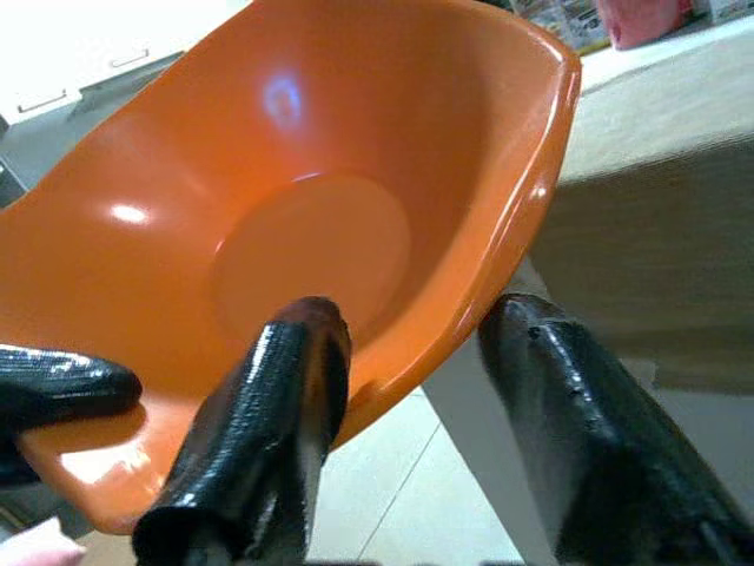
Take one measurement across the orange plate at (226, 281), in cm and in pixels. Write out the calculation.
Real size ≈ 18.2 cm
Opposite edges: (23, 450), (533, 27)
Size in the image = √((533 − 23)² + (450 − 27)²) = 663 px
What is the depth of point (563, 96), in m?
0.114
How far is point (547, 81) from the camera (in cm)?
12.2
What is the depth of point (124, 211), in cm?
21.8
